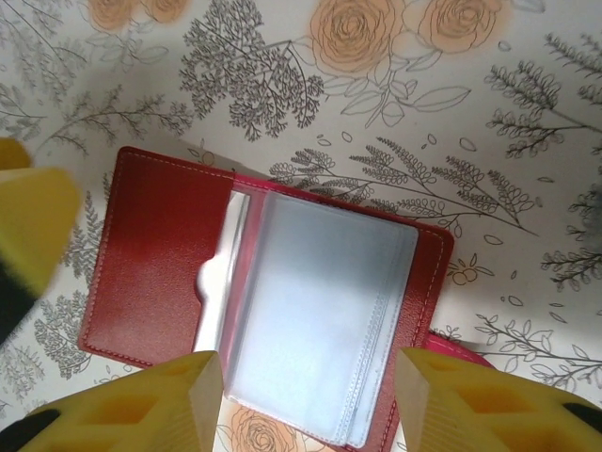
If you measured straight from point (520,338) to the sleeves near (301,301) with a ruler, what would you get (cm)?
About 8.7 centimetres
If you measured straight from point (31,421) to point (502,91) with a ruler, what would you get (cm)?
About 16.1 centimetres
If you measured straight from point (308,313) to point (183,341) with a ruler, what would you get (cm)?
About 6.5 centimetres
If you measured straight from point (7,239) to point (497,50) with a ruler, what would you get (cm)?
About 16.6 centimetres
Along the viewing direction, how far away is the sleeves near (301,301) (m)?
About 0.166 metres
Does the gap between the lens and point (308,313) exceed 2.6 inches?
Yep
